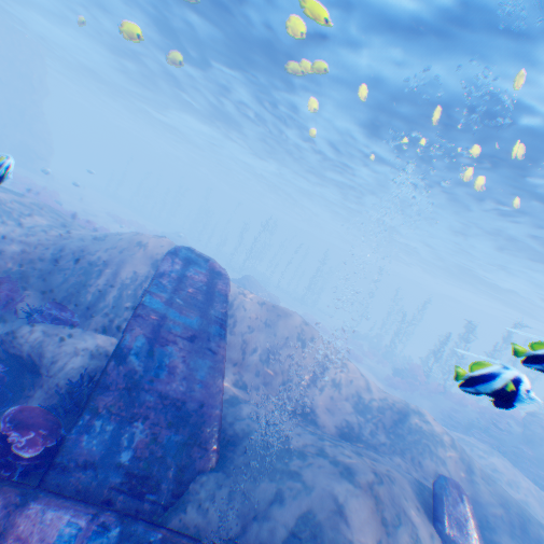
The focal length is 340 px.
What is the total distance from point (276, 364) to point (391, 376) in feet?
60.4

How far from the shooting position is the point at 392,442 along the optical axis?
9109 mm

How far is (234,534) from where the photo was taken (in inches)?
205

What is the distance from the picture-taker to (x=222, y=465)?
619 centimetres

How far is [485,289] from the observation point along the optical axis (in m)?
45.4

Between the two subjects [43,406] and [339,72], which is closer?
[43,406]

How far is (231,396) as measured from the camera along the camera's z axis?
811cm

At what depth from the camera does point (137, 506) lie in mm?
5252

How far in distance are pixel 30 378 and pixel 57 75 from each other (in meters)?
61.8

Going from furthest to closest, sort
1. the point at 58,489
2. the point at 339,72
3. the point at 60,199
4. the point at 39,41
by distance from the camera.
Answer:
the point at 39,41 > the point at 60,199 > the point at 339,72 > the point at 58,489

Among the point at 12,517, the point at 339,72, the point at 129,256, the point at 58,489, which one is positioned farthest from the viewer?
the point at 339,72

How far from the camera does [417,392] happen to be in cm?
2355

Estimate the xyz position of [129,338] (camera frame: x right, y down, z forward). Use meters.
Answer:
(-2.89, 1.37, 6.85)

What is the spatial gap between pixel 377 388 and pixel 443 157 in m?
12.6

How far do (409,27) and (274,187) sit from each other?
4154 cm

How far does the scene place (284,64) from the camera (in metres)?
16.5

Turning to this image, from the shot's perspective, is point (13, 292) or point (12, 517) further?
point (13, 292)

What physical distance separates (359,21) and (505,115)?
6.02 meters

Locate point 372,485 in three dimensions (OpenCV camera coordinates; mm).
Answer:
(1742, 3741, 5913)

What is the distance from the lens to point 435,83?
41.7 feet

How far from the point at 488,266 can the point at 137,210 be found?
46.7 m

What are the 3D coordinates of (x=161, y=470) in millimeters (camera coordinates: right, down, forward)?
(-1909, 3410, 5711)
